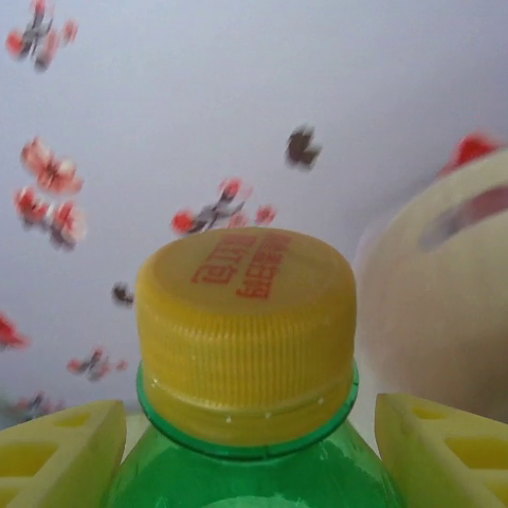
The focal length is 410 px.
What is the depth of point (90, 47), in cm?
36.5
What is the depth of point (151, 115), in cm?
40.1
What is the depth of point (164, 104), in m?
0.391
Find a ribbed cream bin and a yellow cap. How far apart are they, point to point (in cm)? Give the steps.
Ribbed cream bin: at (468, 322), depth ~ 38.1 cm
Yellow cap: at (247, 309), depth ~ 6.5 cm
Difference in the image plane ~ 21.7 cm
Depth difference = 38.1 - 6.5 = 31.6 cm
Total distance = sqrt(difference in the image plane**2 + depth difference**2) = sqrt(21.7**2 + 31.6**2) = 38.3 cm
